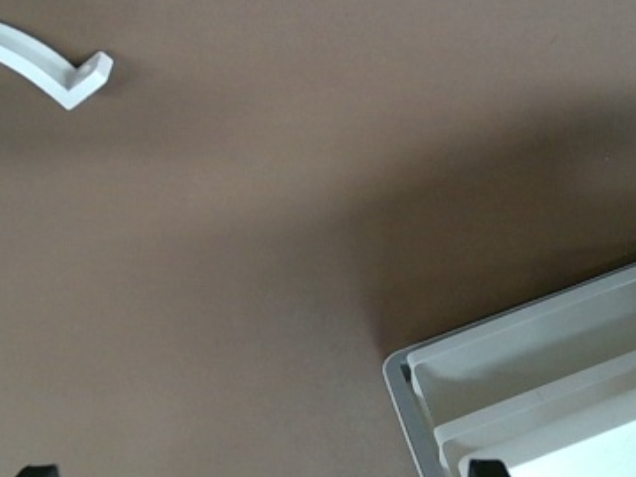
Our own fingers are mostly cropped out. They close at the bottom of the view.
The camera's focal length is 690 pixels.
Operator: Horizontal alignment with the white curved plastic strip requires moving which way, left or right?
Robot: left
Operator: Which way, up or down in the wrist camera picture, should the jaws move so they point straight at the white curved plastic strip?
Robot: up
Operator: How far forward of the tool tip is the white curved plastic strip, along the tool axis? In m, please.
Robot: 0.161
